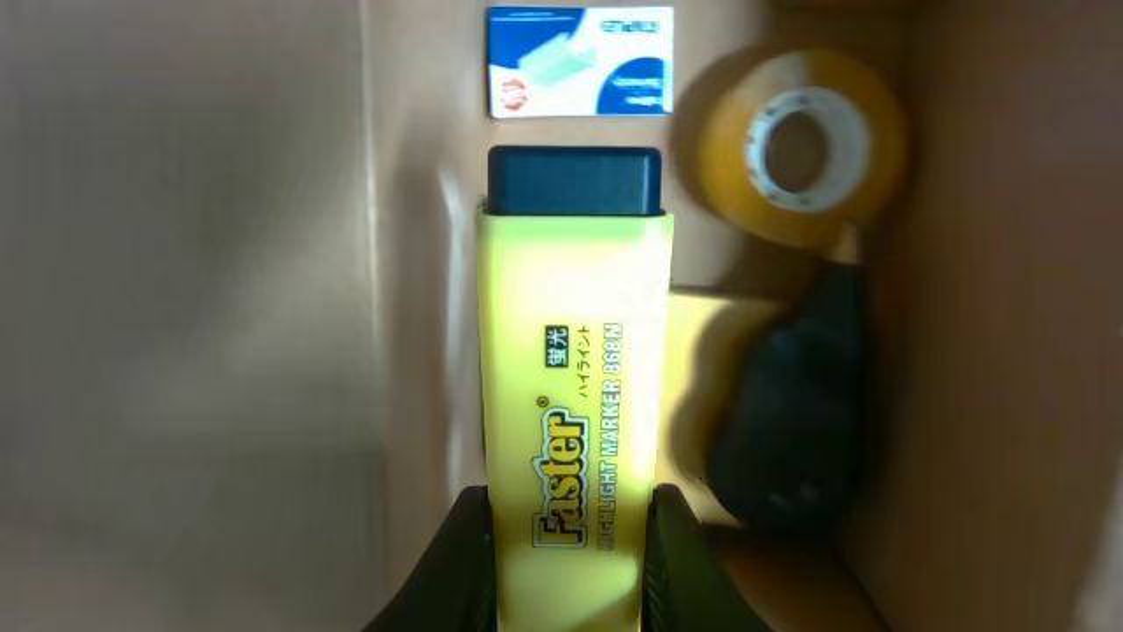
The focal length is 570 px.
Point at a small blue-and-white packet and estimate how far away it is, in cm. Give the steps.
Location: (579, 35)
Opposite edges: (486, 62), (672, 62)
Span in pixels = 672 - 486 = 186 px
Actual span ≈ 5.8 cm
Depth = focal length × actual span / span in pixels = 570 × 5.8 / 186 = 17.8 cm
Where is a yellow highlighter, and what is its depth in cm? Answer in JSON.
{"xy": [576, 351], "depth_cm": 7.3}
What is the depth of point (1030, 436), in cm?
12.4
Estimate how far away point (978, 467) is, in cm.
13.9
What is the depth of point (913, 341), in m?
0.169
